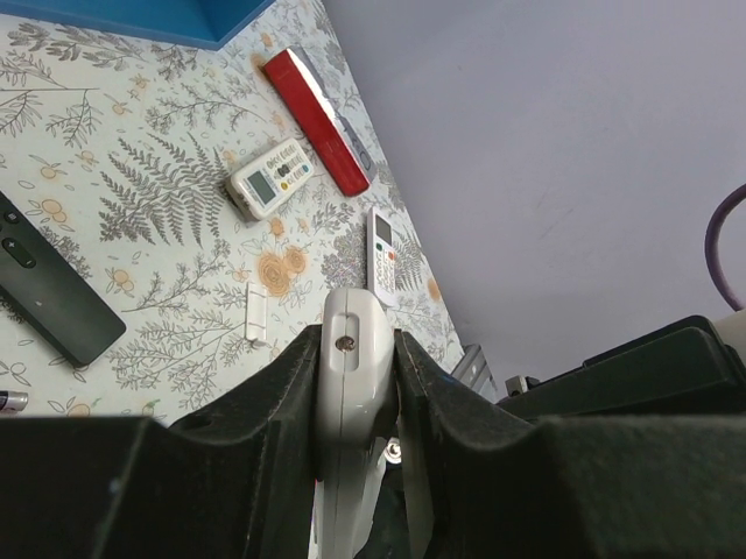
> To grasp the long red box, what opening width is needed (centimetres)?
4.9 cm.
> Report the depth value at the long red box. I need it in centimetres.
54.9 cm.
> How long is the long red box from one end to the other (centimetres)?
18.6 cm.
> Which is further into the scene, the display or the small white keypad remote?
The small white keypad remote.
